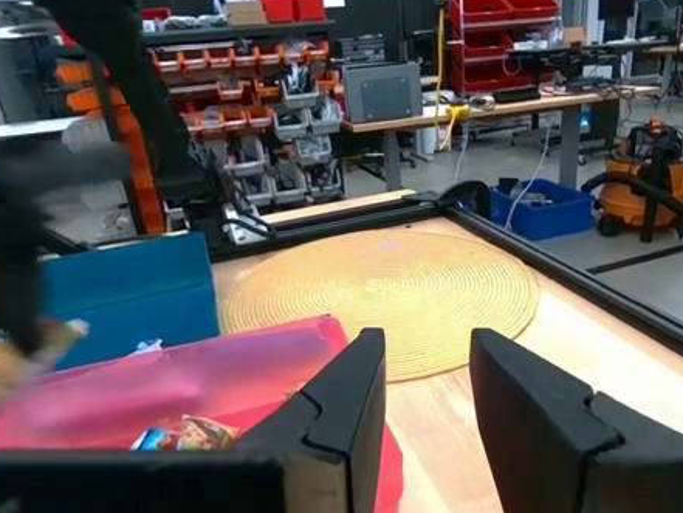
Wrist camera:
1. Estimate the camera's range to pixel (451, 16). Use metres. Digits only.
3.258
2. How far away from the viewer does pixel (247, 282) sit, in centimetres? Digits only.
65.3
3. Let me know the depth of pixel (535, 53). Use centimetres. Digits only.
311.7
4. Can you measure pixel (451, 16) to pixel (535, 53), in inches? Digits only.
23.8
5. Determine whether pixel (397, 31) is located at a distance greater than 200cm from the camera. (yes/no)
yes
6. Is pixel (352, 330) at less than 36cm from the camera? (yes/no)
no
